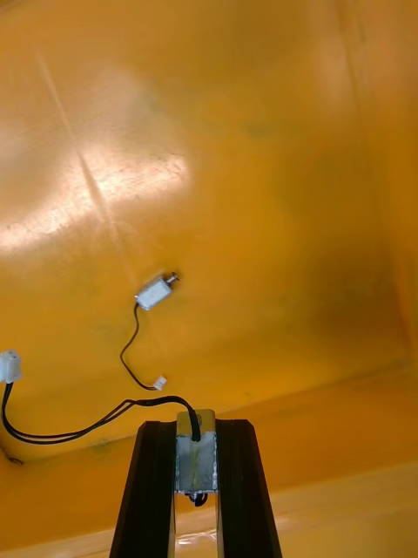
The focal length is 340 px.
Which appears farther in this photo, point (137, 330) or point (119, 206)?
point (137, 330)

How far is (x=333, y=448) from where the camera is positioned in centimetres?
18.8

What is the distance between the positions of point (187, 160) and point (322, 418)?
0.173m

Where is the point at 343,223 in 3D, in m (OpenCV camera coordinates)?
(0.082, -0.027, 0.197)

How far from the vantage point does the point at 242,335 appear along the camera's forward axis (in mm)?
221

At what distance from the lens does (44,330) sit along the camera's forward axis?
0.226 metres

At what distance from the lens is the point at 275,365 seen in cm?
22.7

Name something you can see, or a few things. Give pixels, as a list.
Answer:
- white connector (10,366)

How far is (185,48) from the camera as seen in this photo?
0.173 metres

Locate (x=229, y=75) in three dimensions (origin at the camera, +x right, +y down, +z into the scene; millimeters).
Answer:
(15, -101, 176)

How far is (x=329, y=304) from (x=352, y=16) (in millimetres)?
153

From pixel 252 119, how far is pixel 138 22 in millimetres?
75

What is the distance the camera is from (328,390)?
0.227m

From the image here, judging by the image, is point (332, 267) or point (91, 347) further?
point (91, 347)

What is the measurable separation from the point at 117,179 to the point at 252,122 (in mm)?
81

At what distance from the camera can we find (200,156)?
18.9 centimetres

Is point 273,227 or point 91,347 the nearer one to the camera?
point 273,227

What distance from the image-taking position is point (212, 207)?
197 millimetres
